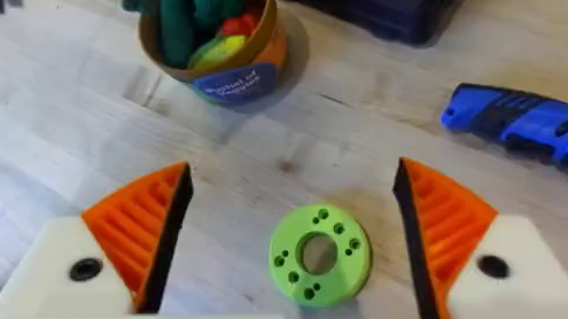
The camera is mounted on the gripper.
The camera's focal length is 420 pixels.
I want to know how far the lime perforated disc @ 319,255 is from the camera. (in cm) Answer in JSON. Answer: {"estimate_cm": 37.9}
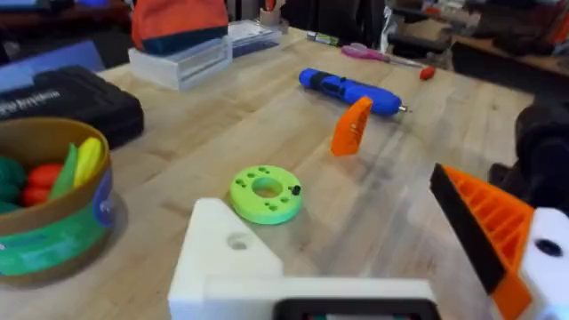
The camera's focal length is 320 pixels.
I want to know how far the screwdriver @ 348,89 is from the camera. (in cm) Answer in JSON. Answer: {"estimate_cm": 60.6}
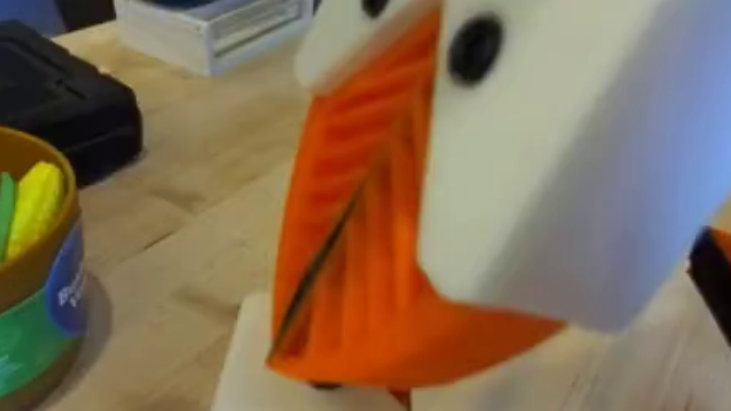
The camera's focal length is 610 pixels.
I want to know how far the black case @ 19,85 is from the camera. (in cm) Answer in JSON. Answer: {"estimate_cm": 44.3}
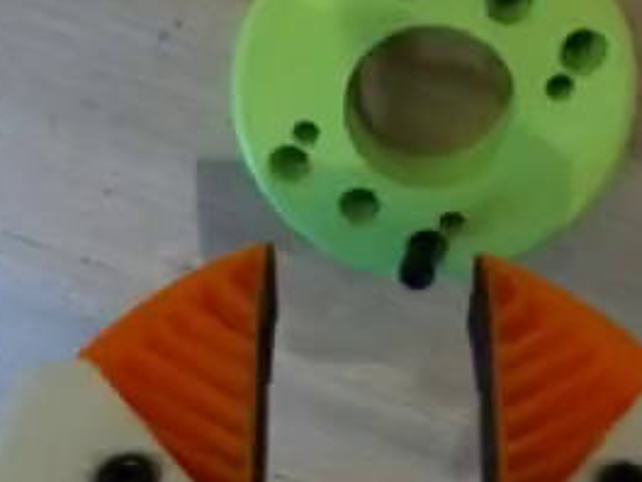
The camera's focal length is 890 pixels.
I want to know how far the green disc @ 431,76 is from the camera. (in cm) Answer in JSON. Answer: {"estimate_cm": 20.9}
